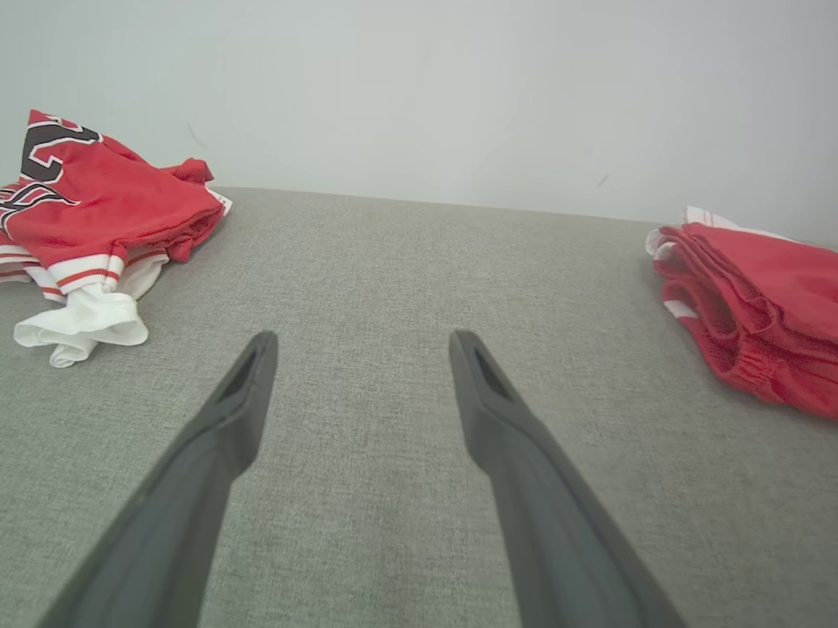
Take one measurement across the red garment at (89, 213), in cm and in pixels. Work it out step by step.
Actual size: about 15.2 cm
Opposite edges: (2, 187), (195, 246)
Size in the image = sqrt((195 - 2)^2 + (246 - 187)^2) = 202 px
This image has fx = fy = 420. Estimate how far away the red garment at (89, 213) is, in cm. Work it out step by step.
Distance from the camera = focal length * actual size / size in the image = 420 * 15.2 / 202 = 31.6 cm
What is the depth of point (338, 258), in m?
0.323
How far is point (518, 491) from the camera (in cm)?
7.3
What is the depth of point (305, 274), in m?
0.303
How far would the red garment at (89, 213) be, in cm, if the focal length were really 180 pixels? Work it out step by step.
Distance from the camera = focal length * actual size / size in the image = 180 * 15.2 / 202 = 13.5 cm
